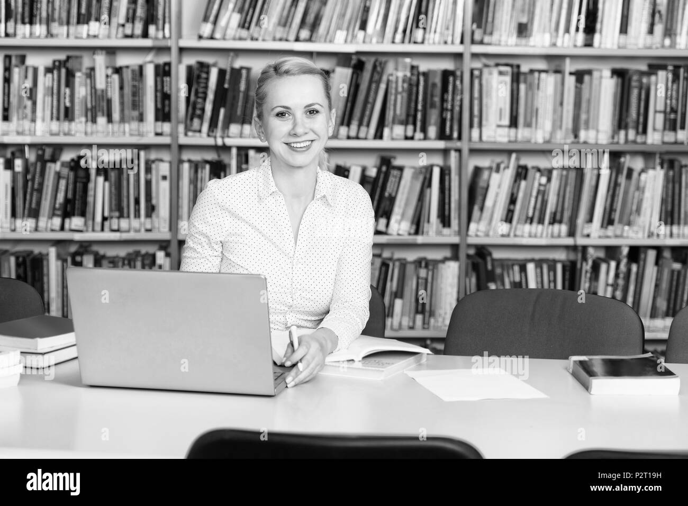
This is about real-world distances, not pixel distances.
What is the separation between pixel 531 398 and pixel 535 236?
1917 mm

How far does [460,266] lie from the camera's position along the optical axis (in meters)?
3.14

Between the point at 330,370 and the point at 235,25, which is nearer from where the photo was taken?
the point at 330,370

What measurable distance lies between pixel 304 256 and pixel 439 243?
136 cm

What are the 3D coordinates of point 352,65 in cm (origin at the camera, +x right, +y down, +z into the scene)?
(4, -75, 303)

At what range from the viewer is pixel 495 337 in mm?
1855

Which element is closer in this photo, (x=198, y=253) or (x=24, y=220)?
(x=198, y=253)

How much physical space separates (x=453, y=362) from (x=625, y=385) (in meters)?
0.36

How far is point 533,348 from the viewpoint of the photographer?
72.7 inches

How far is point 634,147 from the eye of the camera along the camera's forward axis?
3.05m

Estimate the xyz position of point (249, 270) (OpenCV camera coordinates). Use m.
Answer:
(-0.23, 0.04, 1.83)

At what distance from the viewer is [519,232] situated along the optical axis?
10.2ft

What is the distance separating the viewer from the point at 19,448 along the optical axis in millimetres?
1025

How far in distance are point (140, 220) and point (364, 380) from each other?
76.1 inches

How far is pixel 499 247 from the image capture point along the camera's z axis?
337 cm

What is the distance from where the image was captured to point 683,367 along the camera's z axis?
156 cm

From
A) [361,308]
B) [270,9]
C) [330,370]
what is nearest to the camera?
[330,370]

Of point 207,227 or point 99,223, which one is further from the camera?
point 99,223

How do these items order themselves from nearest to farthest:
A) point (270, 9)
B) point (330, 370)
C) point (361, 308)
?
point (330, 370), point (361, 308), point (270, 9)

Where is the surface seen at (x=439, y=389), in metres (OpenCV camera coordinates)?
(0.17, 0.24, 1.32)

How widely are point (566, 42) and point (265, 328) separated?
2344 millimetres

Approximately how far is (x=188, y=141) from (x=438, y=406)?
2.08 m

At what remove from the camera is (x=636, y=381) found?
4.31 ft
